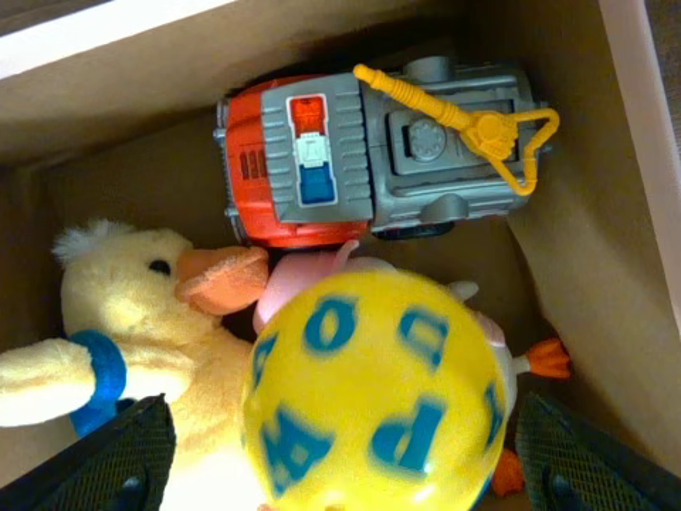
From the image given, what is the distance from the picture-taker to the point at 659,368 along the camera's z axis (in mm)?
131

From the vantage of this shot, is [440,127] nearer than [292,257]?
Yes

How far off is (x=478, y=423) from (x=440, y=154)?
2.78 inches

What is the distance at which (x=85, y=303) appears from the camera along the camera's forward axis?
0.480ft

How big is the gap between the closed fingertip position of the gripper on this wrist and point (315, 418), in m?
0.008

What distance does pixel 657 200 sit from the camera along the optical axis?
0.110 m

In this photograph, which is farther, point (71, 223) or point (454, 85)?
point (71, 223)

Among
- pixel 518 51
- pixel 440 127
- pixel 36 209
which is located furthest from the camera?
pixel 36 209

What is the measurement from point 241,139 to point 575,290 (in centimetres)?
12.8

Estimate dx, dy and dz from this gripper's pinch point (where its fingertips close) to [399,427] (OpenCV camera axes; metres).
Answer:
(0.012, 0.002, 0.001)

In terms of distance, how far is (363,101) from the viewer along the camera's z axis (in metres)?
0.130

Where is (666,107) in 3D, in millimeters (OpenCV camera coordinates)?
(76, -34, 104)

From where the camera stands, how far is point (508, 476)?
17.7cm

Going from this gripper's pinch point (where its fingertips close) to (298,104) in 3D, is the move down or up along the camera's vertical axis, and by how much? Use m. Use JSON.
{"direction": "up", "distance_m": 0.076}

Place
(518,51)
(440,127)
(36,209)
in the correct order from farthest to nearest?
(36,209) > (518,51) > (440,127)

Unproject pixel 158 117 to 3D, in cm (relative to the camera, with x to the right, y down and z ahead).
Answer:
(-6.8, -5.1, 17.2)

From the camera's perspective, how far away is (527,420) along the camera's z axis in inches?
3.58

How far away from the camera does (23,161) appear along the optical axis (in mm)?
168

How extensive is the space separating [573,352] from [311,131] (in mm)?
137

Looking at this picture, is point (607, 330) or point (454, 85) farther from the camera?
point (607, 330)

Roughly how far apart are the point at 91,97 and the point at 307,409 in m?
0.106

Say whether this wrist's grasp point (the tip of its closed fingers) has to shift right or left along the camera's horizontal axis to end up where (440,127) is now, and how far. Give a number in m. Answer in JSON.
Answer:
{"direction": "right", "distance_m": 0.027}

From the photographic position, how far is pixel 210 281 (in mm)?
156

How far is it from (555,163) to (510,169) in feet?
0.088

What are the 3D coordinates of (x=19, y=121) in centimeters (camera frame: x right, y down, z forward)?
(-9.1, -3.8, 13.0)

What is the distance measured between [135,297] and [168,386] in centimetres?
3.0

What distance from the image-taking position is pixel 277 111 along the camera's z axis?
129 mm
